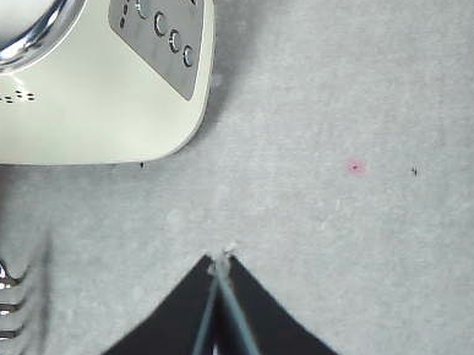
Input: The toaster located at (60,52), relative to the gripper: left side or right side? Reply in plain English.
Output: Left, judging by the image.
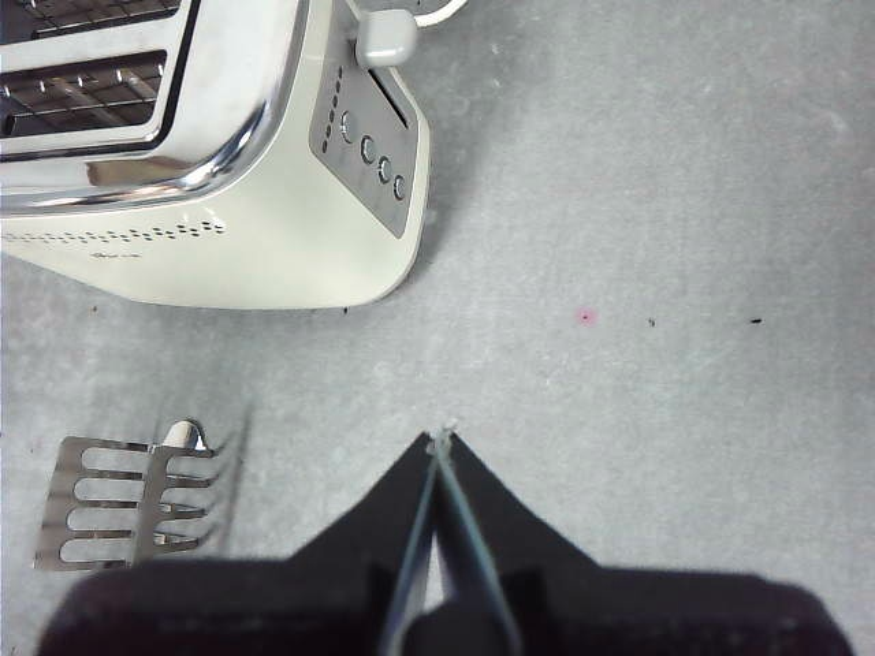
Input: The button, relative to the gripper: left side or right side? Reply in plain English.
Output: Left, judging by the image.
